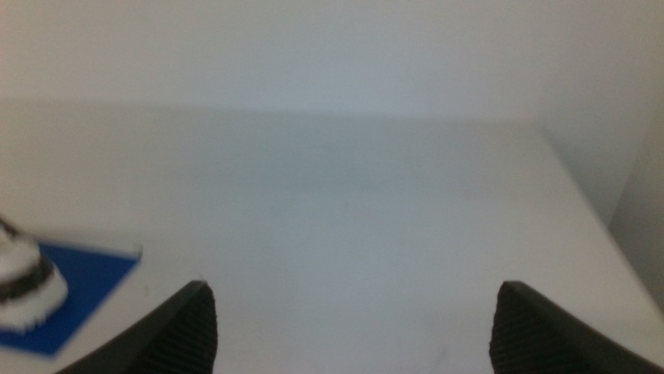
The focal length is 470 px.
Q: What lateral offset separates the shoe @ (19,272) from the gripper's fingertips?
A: 212 mm to the left
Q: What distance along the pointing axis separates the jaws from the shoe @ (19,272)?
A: approx. 168 mm
